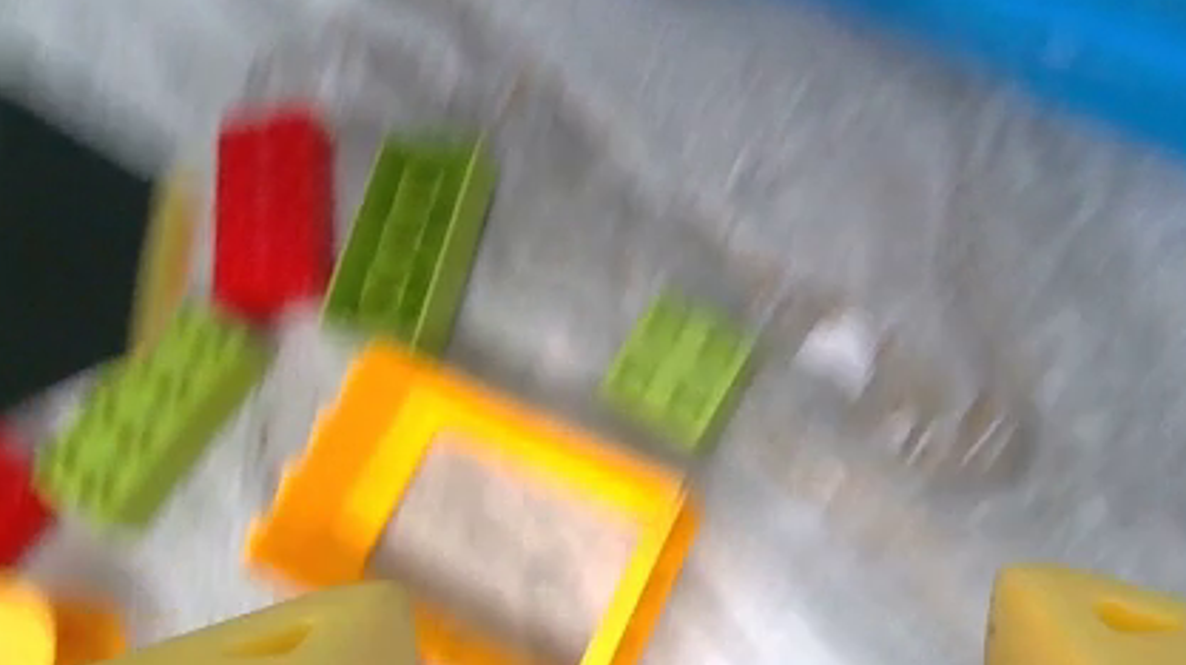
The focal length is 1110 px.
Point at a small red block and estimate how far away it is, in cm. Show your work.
Location: (274, 160)
Edge pixels: (273, 112), (273, 314)
Size in pixels = 314 − 112 = 202 px
Real size ≈ 6.4 cm
Distance = focal length × real size ÷ size in pixels = 1110 × 6.4 ÷ 202 = 35.2 cm
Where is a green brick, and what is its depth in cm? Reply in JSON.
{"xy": [149, 419], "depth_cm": 31.3}
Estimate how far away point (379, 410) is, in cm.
31.0
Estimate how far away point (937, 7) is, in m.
0.298
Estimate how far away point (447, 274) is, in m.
0.321
